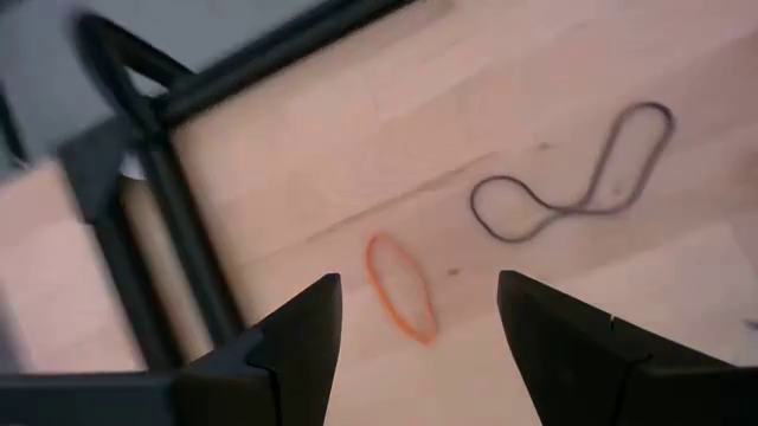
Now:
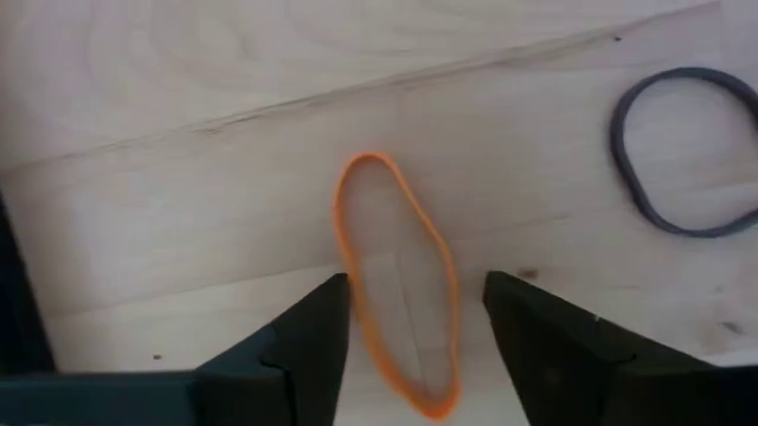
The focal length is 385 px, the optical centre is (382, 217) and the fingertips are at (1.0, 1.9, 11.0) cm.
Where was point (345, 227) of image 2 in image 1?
[370, 267]
